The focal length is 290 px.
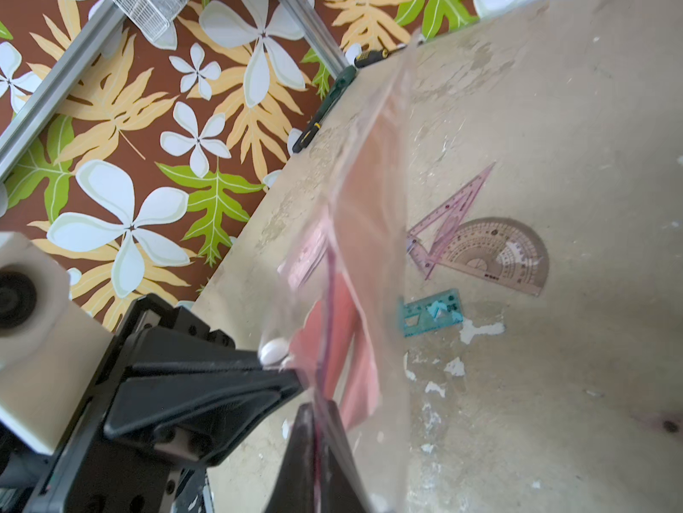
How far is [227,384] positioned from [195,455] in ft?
0.17

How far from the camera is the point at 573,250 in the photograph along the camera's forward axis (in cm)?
22.9

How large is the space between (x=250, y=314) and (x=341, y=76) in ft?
1.79

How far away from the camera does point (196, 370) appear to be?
120mm

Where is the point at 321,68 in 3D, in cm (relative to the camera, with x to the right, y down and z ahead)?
(-5.5, -45.6, 74.5)

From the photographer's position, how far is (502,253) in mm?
259

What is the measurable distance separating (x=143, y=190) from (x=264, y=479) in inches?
22.41

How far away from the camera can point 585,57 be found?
306 millimetres

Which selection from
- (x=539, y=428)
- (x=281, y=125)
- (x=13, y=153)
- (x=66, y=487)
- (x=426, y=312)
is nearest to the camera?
(x=66, y=487)

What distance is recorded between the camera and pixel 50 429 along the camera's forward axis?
10.4cm

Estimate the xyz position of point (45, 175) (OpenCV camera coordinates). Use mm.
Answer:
(-553, -140, 479)

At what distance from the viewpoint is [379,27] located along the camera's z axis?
2.003ft

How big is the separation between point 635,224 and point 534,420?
0.458 feet

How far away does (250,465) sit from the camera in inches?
12.51

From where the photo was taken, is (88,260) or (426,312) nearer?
(426,312)

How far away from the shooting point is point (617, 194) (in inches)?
9.03

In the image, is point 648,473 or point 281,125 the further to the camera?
point 281,125
